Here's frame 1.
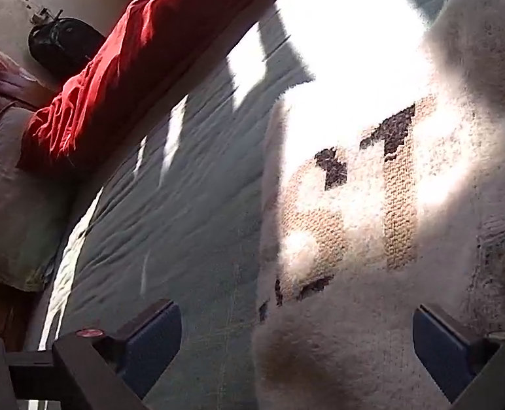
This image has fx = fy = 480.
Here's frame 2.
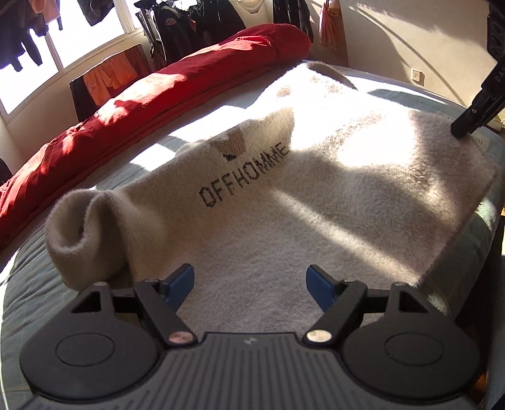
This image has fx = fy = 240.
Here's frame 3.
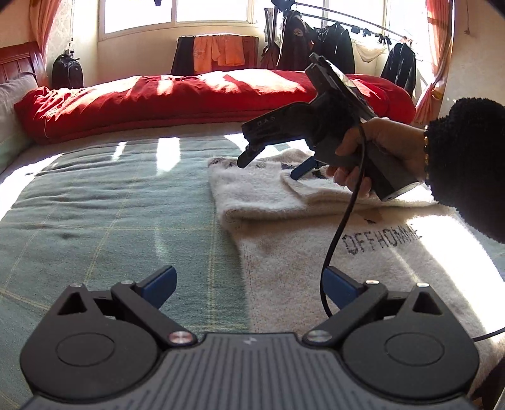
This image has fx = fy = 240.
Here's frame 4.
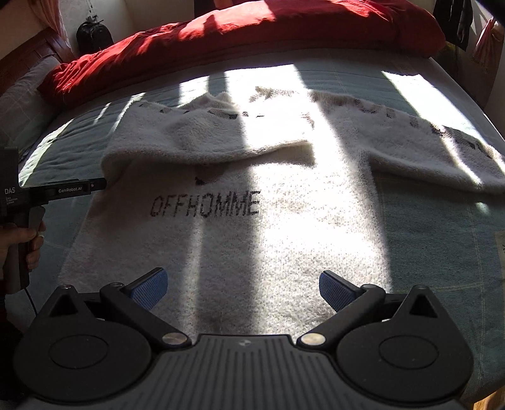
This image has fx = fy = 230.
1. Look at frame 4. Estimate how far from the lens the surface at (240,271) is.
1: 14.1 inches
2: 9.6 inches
2: 9.6 inches
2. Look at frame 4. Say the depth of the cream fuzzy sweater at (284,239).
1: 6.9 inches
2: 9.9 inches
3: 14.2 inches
2: 9.9 inches
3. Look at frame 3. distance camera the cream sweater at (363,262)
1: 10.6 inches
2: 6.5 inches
1: 10.6 inches
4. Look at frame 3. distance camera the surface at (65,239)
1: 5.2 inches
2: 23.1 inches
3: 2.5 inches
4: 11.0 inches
4: 11.0 inches
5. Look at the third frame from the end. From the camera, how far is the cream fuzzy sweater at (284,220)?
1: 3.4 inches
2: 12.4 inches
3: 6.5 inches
2: 12.4 inches
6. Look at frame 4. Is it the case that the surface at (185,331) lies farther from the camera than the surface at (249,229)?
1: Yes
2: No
2: No
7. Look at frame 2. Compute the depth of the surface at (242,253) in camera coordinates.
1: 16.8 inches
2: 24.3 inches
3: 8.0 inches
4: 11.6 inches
4: 11.6 inches
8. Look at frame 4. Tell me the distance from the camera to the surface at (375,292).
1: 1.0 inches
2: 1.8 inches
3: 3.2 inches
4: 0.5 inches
3: 3.2 inches
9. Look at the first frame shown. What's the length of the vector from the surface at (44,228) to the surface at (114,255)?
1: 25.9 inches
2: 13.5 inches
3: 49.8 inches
1: 25.9 inches
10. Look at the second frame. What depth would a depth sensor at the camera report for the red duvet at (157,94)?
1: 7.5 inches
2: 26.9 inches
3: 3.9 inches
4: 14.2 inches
2: 26.9 inches
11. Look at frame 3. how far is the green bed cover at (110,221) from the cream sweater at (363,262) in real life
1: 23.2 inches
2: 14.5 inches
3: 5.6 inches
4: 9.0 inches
2: 14.5 inches
